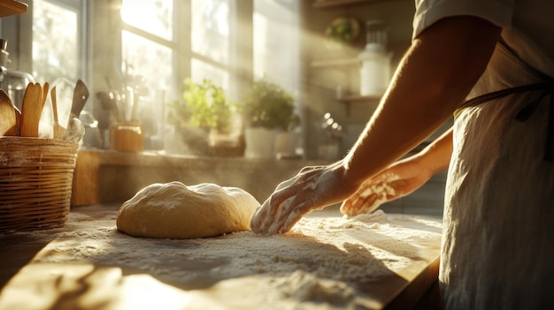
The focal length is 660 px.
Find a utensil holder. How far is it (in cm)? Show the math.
Pixel: (126, 137)
Edge pixels: (110, 132), (143, 141)
Size in pixels = sqrt((143 - 110)**2 + (141 - 132)**2) = 34 px
Real size ~ 10.5 cm
Distance from the camera = focal length * real size / size in pixels = 660 * 10.5 / 34 = 203.8 cm
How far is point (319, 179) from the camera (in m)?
1.132
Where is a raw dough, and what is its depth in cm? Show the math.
Pixel: (187, 210)
Edge pixels: (118, 214), (257, 205)
Size in pixels = sqrt((257 - 118)**2 + (214 - 205)**2) = 139 px
Real size ~ 27.2 cm
Distance from the camera = focal length * real size / size in pixels = 660 * 27.2 / 139 = 129.2 cm
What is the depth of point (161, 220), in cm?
124.2
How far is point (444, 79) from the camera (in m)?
0.939
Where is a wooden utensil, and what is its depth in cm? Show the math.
Pixel: (31, 110)
Edge pixels: (27, 136), (35, 83)
Size in pixels = sqrt((35 - 27)**2 + (136 - 83)**2) = 54 px
Real size ~ 10.2 cm
Distance from the camera = focal length * real size / size in pixels = 660 * 10.2 / 54 = 124.7 cm
